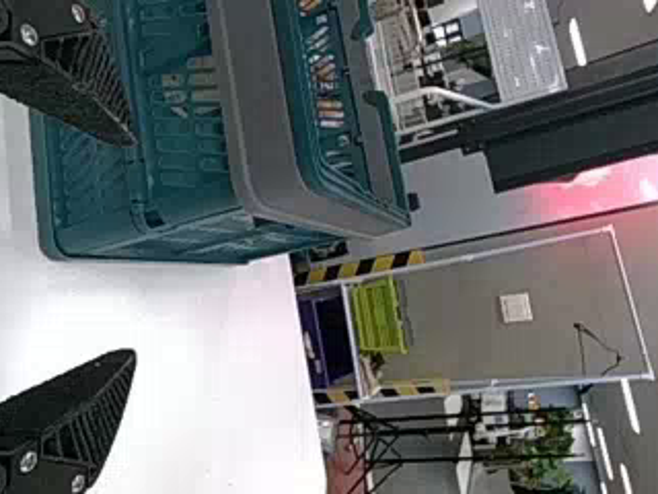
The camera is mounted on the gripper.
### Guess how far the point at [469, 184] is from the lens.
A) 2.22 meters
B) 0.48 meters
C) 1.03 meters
A

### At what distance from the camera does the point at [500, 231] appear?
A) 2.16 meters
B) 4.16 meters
A

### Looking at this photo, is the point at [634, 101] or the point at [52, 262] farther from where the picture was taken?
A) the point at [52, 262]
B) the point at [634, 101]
B

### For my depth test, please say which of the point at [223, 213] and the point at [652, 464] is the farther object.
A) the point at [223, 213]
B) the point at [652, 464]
B

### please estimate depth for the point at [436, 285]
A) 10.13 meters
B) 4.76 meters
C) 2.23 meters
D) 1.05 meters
C

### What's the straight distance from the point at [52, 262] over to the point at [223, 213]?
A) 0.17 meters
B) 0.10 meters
A

